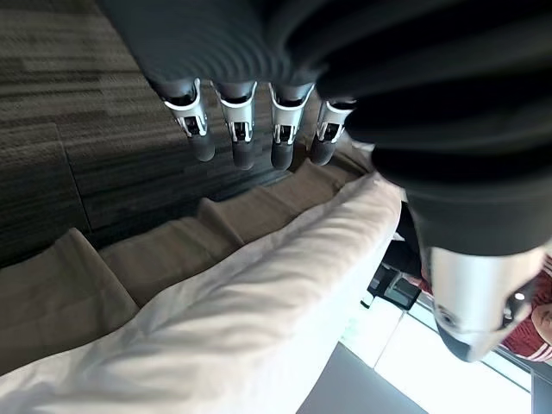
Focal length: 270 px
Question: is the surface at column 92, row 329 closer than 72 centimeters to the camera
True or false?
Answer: true

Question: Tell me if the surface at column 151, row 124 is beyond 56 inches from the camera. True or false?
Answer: false

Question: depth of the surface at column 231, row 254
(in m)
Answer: 0.488 meters

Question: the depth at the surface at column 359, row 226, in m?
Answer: 0.670 meters

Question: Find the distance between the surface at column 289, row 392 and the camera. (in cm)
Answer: 50.7 centimeters

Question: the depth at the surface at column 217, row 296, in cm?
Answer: 42.0 centimeters

